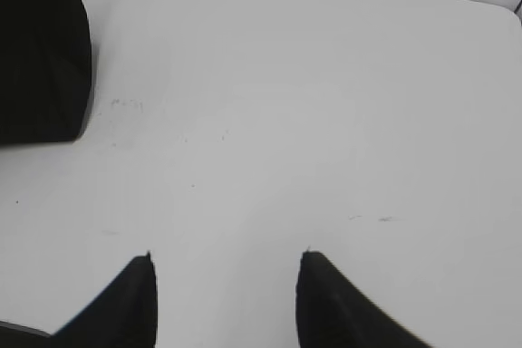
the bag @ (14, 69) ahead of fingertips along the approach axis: 0.281 m.
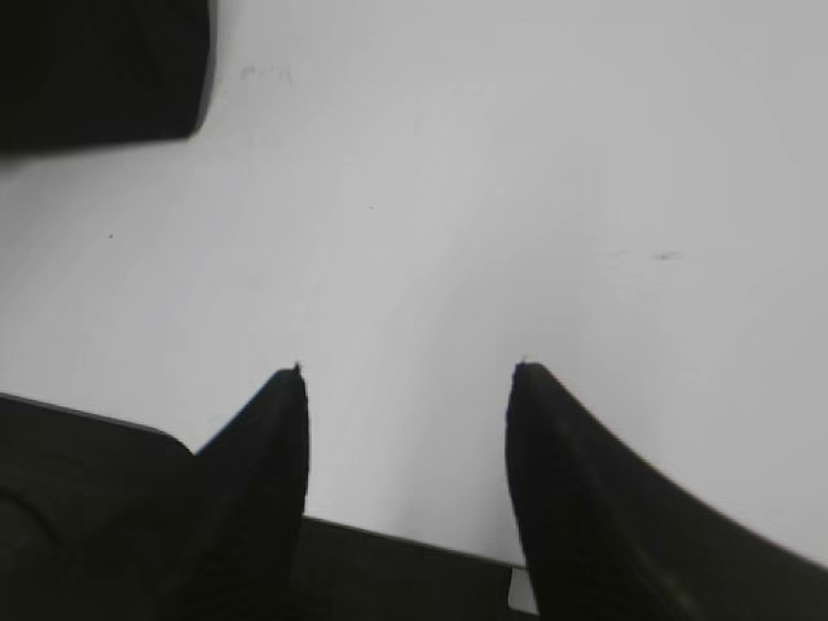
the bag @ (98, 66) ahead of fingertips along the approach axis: 0.270 m.
